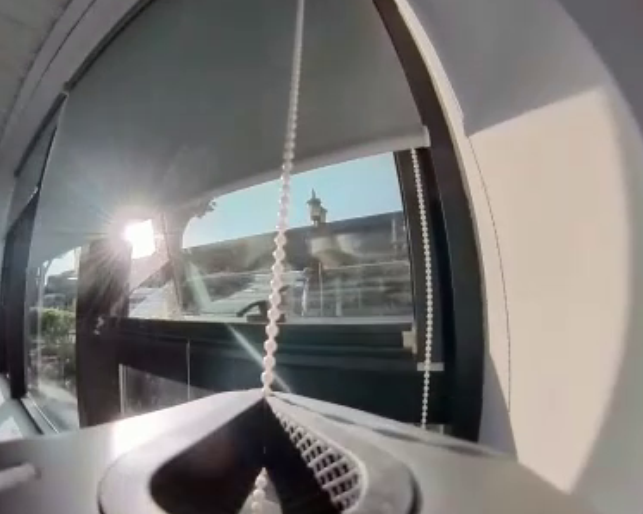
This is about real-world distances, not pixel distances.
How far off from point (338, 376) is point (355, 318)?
0.291 feet

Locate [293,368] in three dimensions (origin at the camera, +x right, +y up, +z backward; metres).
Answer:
(-0.038, -0.167, -0.369)

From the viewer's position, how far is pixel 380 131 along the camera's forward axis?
333 mm

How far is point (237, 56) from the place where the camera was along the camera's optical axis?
43.5 centimetres

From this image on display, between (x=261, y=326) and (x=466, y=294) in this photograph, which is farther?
(x=261, y=326)

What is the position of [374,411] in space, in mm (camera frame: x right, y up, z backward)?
(79, -209, -328)

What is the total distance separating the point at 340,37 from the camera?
37.5 cm

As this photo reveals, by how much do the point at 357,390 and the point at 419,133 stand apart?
0.35 m

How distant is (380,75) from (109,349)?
0.87 metres

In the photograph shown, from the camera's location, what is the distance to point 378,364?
0.33 metres

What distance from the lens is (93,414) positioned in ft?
1.67

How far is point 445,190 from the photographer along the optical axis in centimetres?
31.2

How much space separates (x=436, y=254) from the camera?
1.083ft

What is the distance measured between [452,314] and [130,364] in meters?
0.69

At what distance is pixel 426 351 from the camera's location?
0.31 meters

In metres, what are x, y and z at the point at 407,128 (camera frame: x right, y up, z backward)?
(0.116, 0.166, -0.324)

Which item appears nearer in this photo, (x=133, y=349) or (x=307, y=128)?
(x=307, y=128)

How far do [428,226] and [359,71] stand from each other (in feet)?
0.82

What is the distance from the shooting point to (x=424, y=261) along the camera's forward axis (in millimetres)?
332

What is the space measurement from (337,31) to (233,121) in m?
0.24

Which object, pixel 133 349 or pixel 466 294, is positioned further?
pixel 133 349
